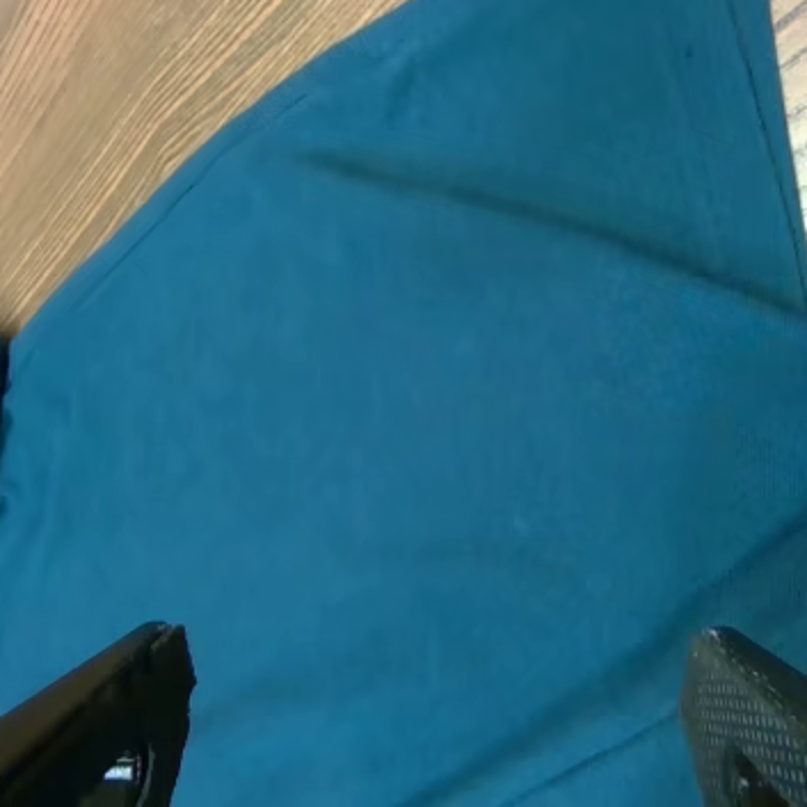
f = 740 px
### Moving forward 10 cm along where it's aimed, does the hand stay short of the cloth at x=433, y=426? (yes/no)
Yes

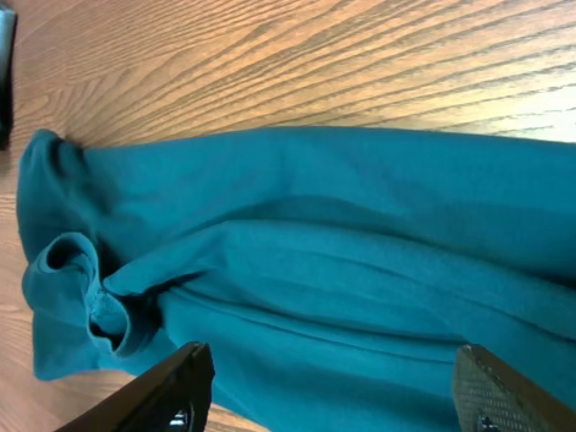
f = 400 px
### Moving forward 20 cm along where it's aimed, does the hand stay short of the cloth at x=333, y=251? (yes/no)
No

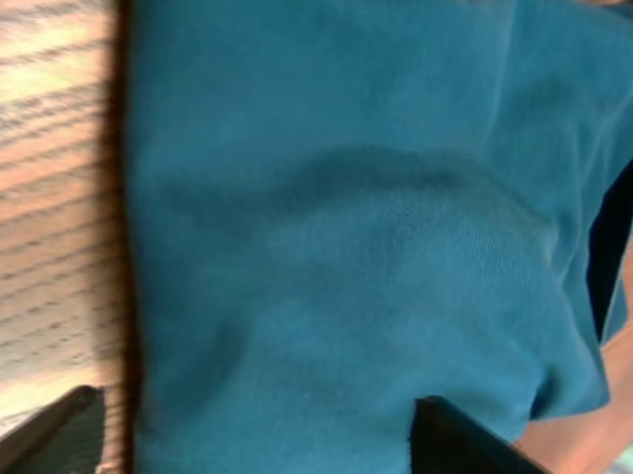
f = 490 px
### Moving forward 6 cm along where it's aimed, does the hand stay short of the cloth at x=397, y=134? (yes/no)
Yes

